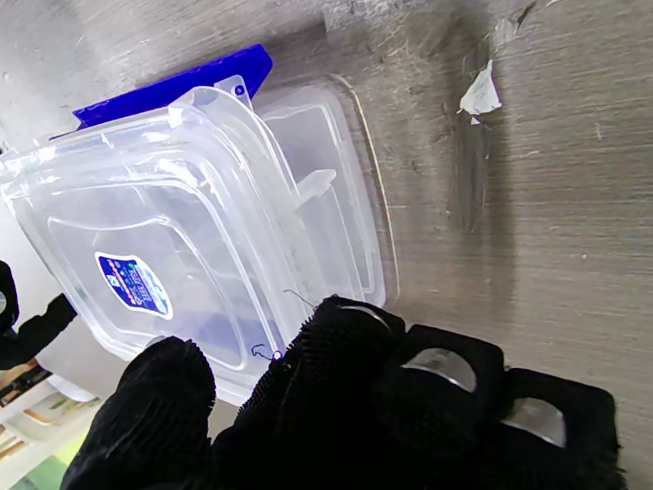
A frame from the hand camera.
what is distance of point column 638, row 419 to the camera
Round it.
19 centimetres.
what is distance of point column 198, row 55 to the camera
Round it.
21 centimetres.
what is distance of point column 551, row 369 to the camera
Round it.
20 centimetres.
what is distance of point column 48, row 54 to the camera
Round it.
28 centimetres.
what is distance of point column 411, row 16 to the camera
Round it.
16 centimetres.
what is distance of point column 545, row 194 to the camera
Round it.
17 centimetres.
